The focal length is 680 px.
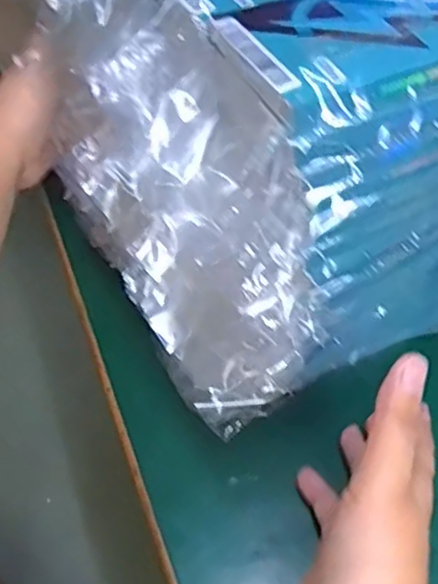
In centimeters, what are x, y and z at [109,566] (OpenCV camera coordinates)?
(-17.0, 43.3, 109.0)

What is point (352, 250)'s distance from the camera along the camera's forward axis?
31.7 cm

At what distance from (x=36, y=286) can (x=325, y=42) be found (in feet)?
3.82

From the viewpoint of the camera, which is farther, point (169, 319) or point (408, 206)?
point (169, 319)

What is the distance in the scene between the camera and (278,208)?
0.29 meters

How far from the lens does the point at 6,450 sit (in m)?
1.27

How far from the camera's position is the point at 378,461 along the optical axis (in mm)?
269

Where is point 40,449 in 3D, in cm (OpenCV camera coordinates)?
(-31.5, 28.4, 126.3)

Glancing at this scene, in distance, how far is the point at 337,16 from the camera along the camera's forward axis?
0.30 m

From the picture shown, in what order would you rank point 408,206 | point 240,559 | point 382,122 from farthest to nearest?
point 240,559 → point 408,206 → point 382,122

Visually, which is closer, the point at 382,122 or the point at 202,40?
the point at 382,122

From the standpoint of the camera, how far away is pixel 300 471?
0.38 metres

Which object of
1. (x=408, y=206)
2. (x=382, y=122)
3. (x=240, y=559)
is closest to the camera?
(x=382, y=122)

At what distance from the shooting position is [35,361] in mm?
1356

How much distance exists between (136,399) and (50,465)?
34.91 inches

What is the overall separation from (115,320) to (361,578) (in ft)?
0.86

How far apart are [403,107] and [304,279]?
88 millimetres

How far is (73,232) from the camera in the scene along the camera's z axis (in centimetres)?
50.9

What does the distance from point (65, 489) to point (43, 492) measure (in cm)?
4.0

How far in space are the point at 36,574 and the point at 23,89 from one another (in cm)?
89.8

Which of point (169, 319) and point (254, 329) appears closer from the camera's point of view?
point (254, 329)

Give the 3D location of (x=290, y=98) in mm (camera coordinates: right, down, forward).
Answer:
(29, -75, 268)

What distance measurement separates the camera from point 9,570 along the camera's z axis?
1.14m
